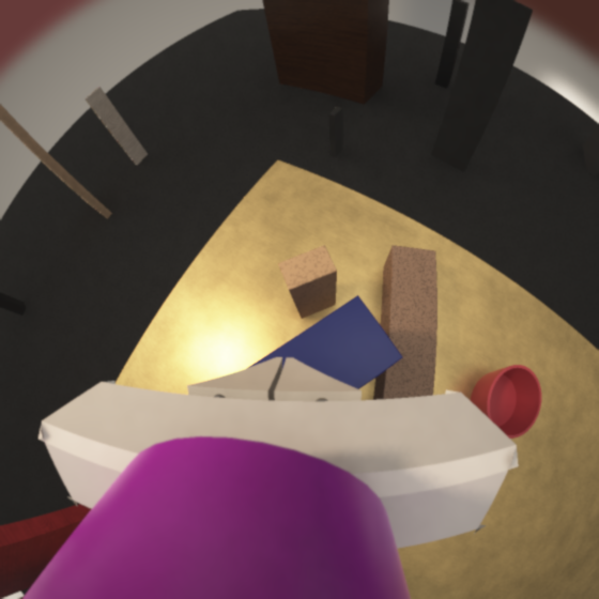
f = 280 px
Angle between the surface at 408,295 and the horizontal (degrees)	0
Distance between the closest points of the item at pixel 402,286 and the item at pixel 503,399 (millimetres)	88
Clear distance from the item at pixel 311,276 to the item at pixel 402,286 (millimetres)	70
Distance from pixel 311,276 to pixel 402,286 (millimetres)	127
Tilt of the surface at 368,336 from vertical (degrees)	90
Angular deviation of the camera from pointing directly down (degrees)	18
